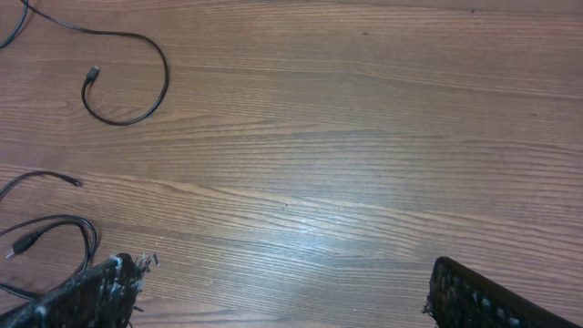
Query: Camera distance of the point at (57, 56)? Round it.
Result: approx. 55cm
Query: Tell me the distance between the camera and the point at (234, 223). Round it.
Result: approx. 43cm
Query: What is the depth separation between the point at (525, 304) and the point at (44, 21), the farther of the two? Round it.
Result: approx. 52cm
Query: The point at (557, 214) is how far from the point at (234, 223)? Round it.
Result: approx. 45cm
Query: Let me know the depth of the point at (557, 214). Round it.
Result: approx. 41cm
